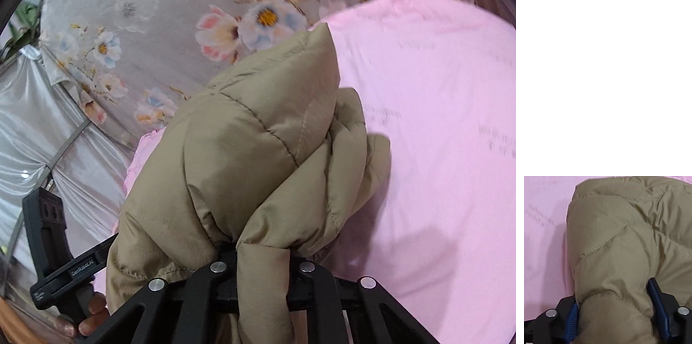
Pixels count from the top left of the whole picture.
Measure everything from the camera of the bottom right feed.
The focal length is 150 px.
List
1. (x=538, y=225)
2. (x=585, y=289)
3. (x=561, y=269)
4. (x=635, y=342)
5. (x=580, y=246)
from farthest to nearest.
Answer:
(x=538, y=225) > (x=561, y=269) > (x=580, y=246) > (x=585, y=289) > (x=635, y=342)

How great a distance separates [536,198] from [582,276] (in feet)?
1.06

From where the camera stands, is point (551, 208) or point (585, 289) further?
point (551, 208)

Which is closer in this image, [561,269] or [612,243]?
[612,243]

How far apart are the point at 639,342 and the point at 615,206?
4.55 inches

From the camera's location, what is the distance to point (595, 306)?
92 mm

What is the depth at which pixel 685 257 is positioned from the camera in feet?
0.42

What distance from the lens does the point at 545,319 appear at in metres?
0.07

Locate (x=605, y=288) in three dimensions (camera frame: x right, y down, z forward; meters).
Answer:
(-0.001, 0.018, 0.095)

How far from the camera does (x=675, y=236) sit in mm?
135

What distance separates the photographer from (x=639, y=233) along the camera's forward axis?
0.417 feet

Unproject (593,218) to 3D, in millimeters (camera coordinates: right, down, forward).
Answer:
(-13, -36, 130)

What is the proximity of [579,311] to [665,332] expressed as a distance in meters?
0.06

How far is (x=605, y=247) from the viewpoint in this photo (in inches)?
4.50

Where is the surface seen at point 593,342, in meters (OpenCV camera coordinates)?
(-0.008, 0.047, 0.077)

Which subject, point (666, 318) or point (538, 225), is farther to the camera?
point (538, 225)

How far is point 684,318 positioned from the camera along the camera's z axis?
0.07 meters

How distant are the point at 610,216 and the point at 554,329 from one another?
101 mm

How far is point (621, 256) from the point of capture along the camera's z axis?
0.11 m

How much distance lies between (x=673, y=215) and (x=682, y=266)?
0.05 metres

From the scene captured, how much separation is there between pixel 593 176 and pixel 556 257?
1.045 feet

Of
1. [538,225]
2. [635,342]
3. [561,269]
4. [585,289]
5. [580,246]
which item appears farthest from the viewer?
[538,225]

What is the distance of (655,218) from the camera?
0.14 m
